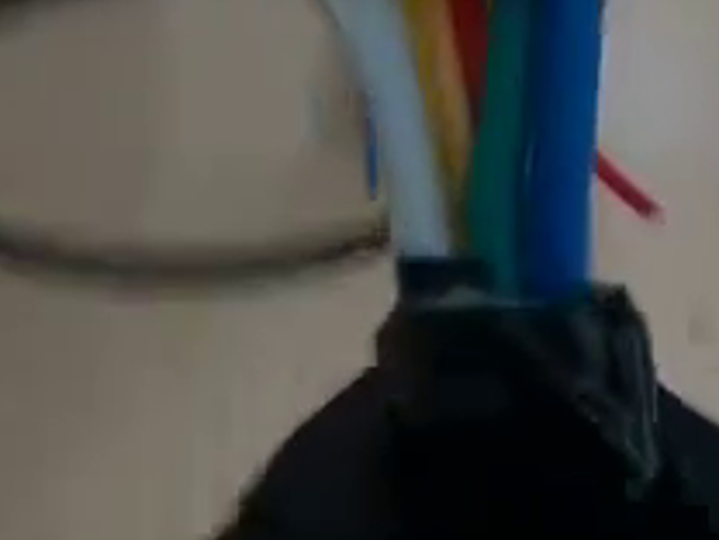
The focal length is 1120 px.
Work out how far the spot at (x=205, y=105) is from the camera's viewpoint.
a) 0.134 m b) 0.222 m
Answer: b
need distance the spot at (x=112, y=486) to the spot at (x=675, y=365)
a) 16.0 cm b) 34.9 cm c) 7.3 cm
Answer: a
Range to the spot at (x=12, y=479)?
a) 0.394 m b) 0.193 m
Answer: b
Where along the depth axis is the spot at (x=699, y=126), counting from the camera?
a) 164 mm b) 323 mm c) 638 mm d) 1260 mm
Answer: b
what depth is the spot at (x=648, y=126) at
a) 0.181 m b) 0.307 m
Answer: b
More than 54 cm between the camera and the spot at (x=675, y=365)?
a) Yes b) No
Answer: b
